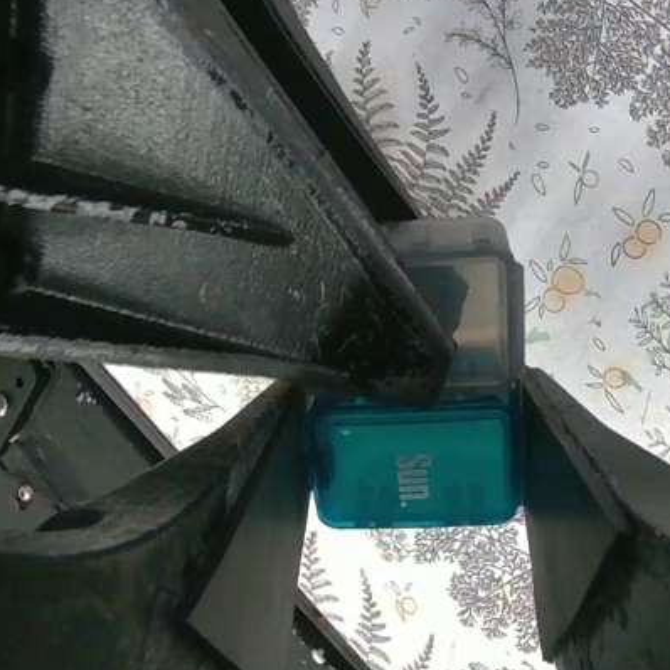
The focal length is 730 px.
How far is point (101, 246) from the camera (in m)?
0.11
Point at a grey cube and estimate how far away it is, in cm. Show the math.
Pixel: (487, 293)
Edges: (441, 220), (505, 390)
Size in pixels = sqrt((505 - 441)**2 + (390 - 220)**2) = 182 px
True size ~ 3.2 cm
Depth = focal length * true size / size in pixels = 730 * 3.2 / 182 = 12.8 cm
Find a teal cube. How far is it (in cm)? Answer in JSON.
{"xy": [413, 470], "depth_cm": 12.5}
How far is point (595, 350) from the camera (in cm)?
29.2
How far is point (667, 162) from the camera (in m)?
0.28
